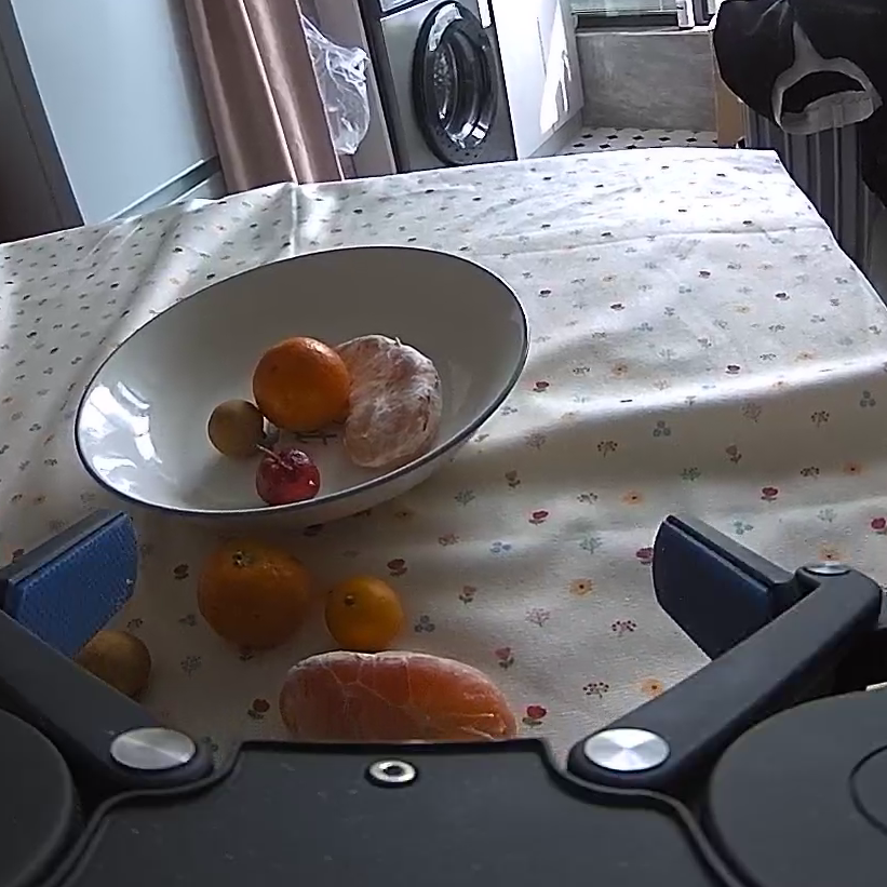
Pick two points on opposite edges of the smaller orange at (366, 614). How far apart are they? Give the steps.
Actual size ≈ 2.6 cm
Endpoints: (324, 614), (404, 614)
Apparent size = 404 - 324 = 80 px
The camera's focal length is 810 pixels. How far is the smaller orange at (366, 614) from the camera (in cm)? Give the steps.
Distance from the camera = focal length × actual size / apparent size = 810 × 2.6 / 80 = 26.3 cm
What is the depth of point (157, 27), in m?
1.259
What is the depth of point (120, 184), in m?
1.231
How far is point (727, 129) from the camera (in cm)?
237.0
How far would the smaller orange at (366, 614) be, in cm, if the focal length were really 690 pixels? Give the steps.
Distance from the camera = focal length × actual size / apparent size = 690 × 2.6 / 80 = 22.4 cm
